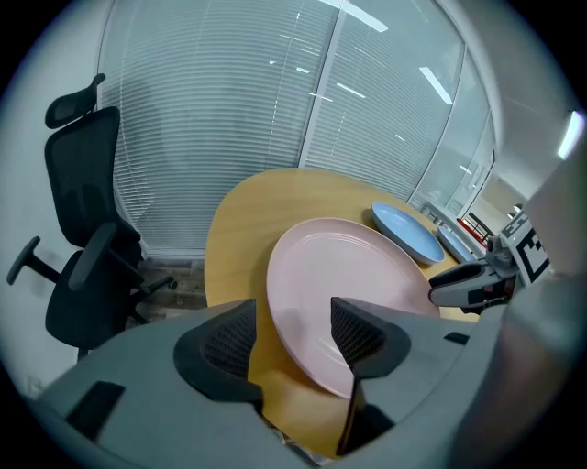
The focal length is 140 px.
- How far does the pink plate seen at (x=348, y=274) lie from the point of view of this shot, in cm?
- Its depth is about 15.2 centimetres.
- What's the distance from my viewpoint to the blinds seen at (x=229, y=120), in cm?
- The camera is 47.2 centimetres from the blinds seen at (x=229, y=120).
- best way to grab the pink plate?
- pinch it by the rim
- Pixel (x=386, y=143) is less than 47 centimetres from camera, true?
- no
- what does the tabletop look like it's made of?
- It looks like wood or a wood-look laminate.
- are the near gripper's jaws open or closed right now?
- open
